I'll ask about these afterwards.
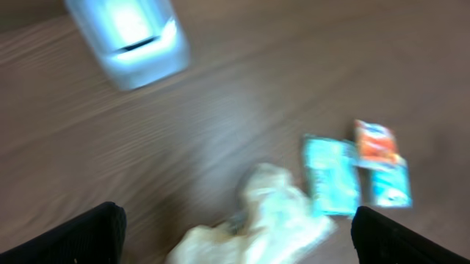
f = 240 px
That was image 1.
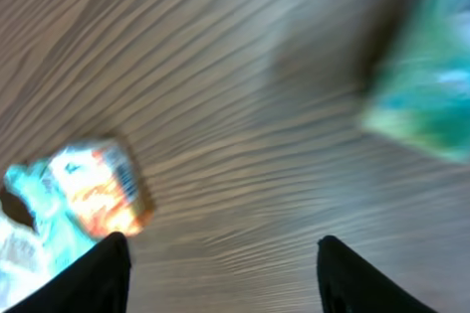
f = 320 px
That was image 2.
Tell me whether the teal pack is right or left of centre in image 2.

Right

